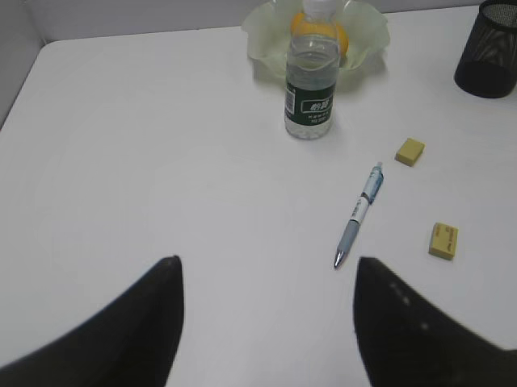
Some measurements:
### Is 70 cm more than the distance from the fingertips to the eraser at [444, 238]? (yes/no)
yes

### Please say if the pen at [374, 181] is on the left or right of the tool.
right

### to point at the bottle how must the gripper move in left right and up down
right 5.3 cm; up 4.5 cm

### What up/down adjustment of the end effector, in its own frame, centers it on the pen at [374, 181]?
down 8.9 cm

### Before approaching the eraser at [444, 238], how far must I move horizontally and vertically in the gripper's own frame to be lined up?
right 17.6 cm; down 12.0 cm

